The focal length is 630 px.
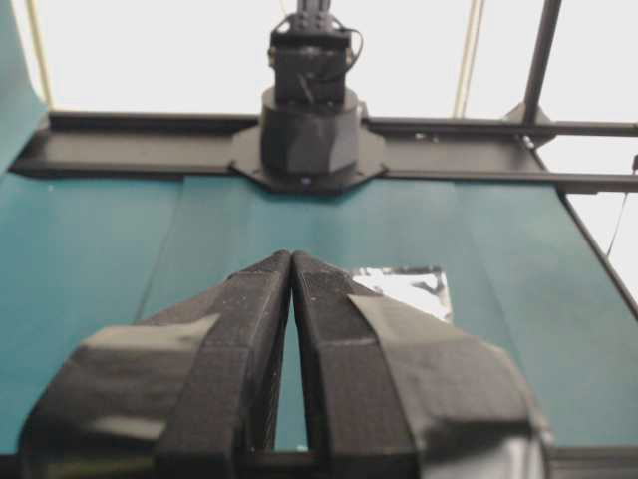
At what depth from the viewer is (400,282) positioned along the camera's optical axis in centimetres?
61.4

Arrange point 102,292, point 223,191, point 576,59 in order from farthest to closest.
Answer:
point 576,59 > point 223,191 > point 102,292

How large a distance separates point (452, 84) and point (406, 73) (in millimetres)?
87

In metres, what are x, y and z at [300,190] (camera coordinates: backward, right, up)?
(-0.748, -0.008, 0.053)

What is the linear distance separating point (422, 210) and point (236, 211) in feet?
0.706

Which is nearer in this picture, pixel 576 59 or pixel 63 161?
pixel 63 161

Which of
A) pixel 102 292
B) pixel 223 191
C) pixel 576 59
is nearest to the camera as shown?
pixel 102 292

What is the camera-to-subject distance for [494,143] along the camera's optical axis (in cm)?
91.8

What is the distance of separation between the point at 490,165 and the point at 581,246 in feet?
0.663

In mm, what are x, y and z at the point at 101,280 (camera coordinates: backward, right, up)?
(-618, -201, -44)

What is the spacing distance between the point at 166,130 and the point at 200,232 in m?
0.286

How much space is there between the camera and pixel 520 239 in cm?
70.0

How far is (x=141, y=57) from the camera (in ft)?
3.832

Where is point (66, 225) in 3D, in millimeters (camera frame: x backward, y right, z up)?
(-707, -269, 11)

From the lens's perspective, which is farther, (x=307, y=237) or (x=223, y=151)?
(x=223, y=151)

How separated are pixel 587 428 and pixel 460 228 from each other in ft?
0.934

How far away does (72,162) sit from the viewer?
2.671 ft

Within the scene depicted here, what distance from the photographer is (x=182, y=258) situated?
2.115 feet

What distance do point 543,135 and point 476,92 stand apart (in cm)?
25.8

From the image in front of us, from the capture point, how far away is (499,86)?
115.9 cm

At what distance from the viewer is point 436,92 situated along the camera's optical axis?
1.177 meters

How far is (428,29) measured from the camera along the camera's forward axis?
44.01 inches

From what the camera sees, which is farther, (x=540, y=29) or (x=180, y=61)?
(x=180, y=61)
